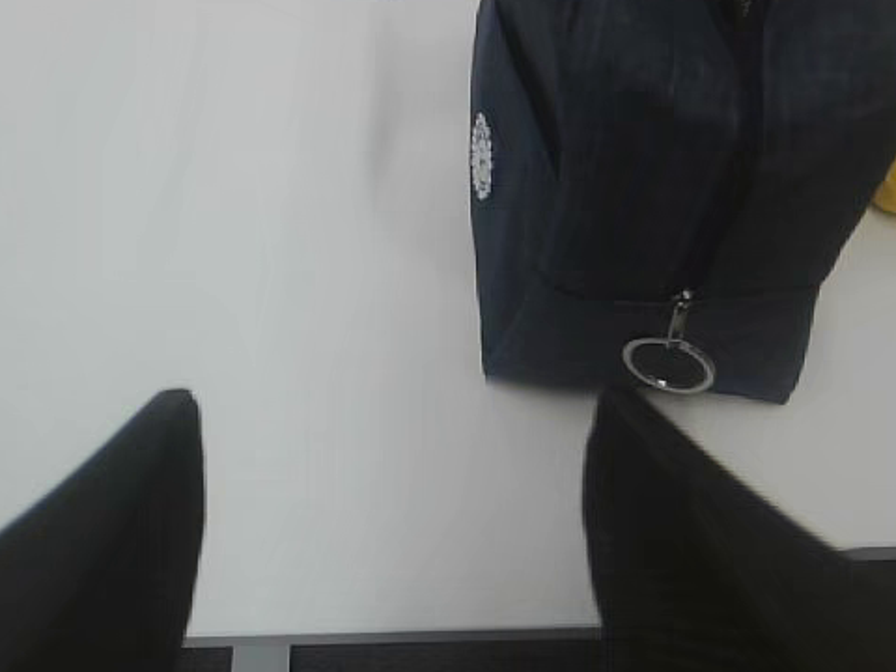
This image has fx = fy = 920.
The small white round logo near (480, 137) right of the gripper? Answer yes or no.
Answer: Yes
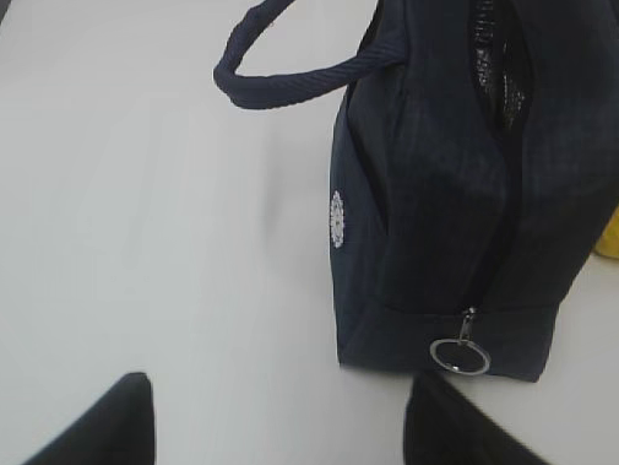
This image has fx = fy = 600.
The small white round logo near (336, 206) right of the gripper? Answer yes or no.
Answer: Yes
